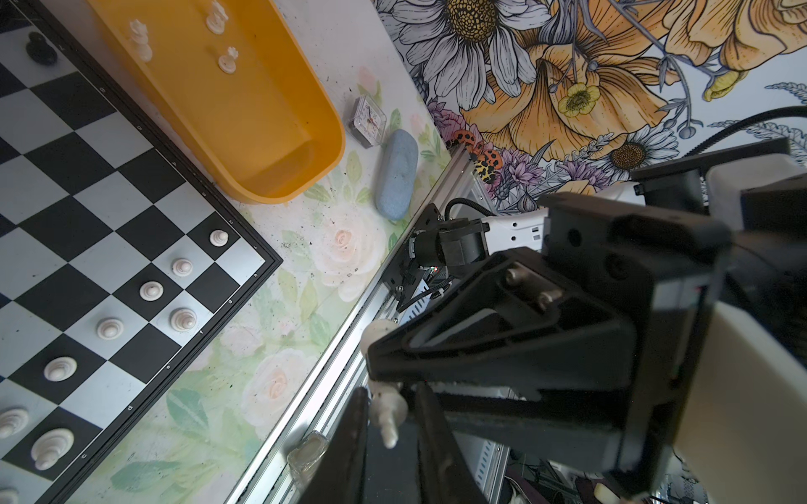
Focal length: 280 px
Operator: Locate the blue-grey case and estimate the distance from the camera (cm).
Robot: (397, 174), 47.2 cm
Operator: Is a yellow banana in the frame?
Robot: no
Operator: Quick check: the small clock @ (369, 121) wider than 2 cm?
Robot: yes
